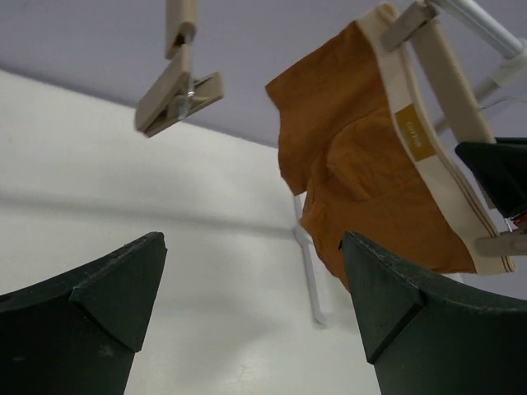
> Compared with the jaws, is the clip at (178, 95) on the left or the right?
Left
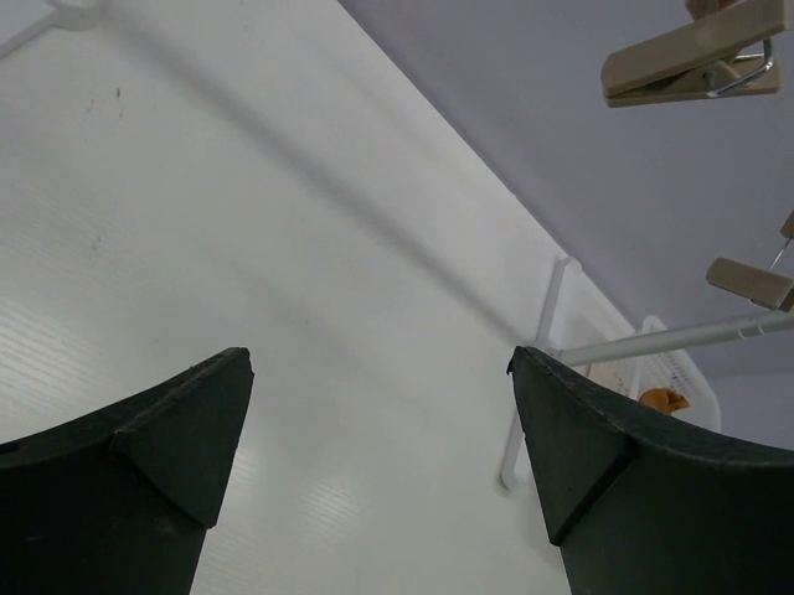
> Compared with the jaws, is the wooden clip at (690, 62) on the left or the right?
Right
